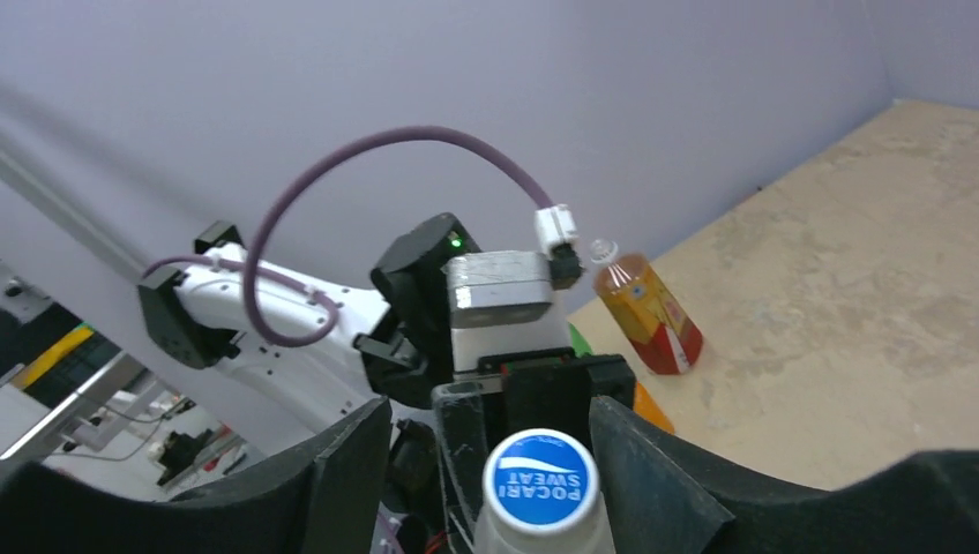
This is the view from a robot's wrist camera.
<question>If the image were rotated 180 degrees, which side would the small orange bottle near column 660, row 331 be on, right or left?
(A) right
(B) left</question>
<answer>B</answer>
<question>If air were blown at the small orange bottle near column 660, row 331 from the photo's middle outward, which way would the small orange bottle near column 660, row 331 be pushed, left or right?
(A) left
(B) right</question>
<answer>B</answer>
